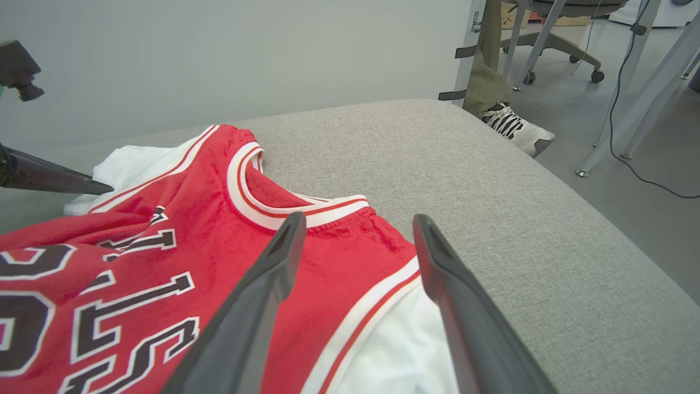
How far off is the spot at pixel 438,82 from whoever took this picture? Report lengths in mm. Number only.
Answer:
608
The spot at pixel 212,250 — depth? Report lengths in mm. Number only.
Answer:
203
depth from camera for the spot at pixel 319,238
Report lengths in mm. Number only.
Answer:
215
